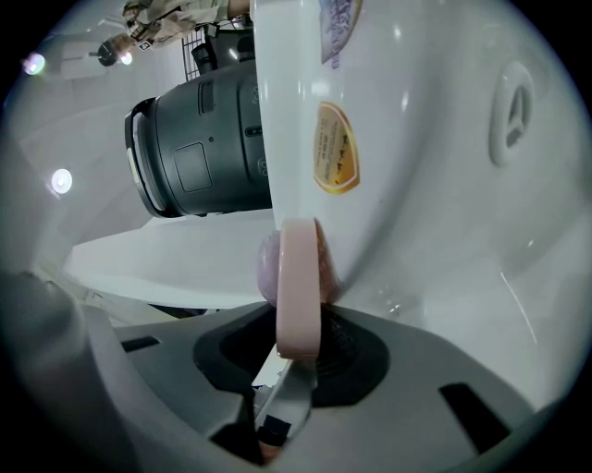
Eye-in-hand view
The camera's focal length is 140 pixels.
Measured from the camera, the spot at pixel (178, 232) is 0.415 m away.
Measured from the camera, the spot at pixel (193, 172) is 0.381 m away.
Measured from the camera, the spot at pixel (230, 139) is 0.344 m away.
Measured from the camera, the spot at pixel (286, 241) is 0.096 m away.
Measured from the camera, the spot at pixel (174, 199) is 0.423 m away.
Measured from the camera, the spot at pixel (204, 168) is 0.381 m away.
